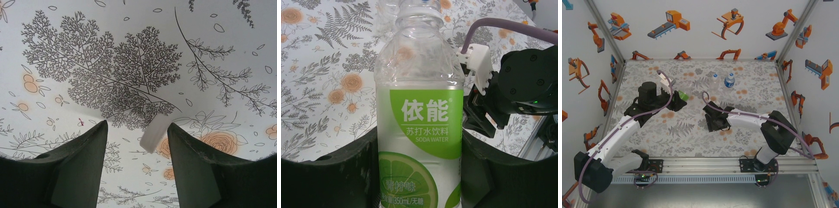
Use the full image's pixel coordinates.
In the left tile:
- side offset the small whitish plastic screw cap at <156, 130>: 0.017 meters right
